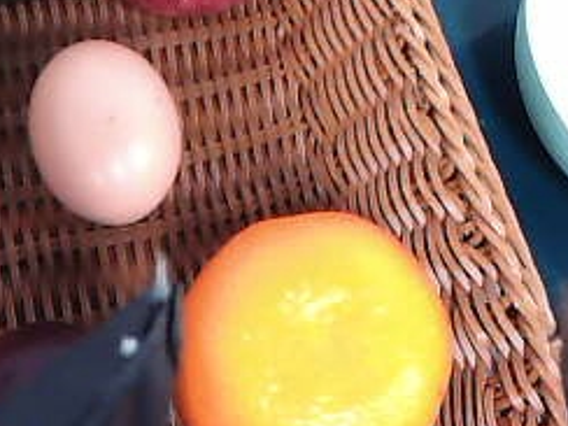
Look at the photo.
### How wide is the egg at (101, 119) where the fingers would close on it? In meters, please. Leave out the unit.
0.044

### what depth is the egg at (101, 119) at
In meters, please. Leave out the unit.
0.307

